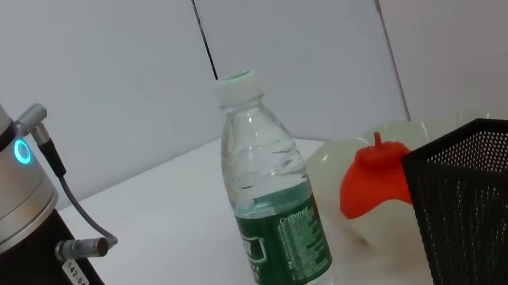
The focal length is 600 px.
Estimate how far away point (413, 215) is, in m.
0.430
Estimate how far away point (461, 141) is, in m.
0.390
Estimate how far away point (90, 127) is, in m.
0.932
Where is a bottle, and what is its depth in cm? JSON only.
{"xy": [277, 213], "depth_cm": 41.5}
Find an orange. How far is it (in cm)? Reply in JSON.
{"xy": [374, 179], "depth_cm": 50.6}
